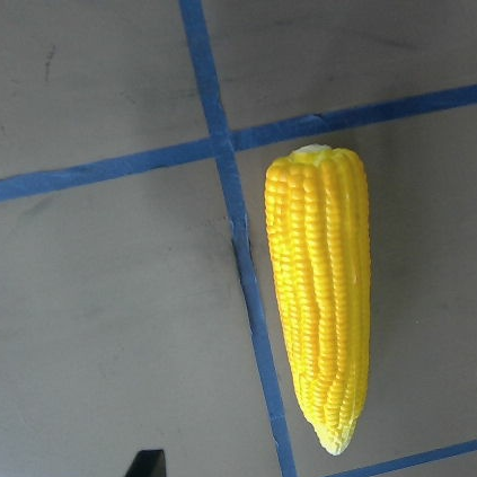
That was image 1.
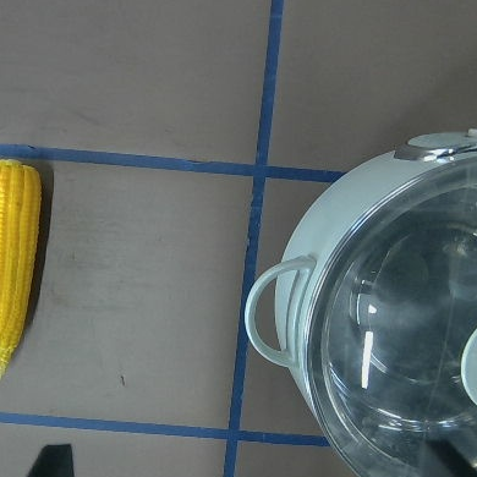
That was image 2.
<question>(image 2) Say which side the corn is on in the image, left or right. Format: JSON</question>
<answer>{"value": "left"}</answer>
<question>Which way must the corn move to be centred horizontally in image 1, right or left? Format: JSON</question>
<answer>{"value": "left"}</answer>
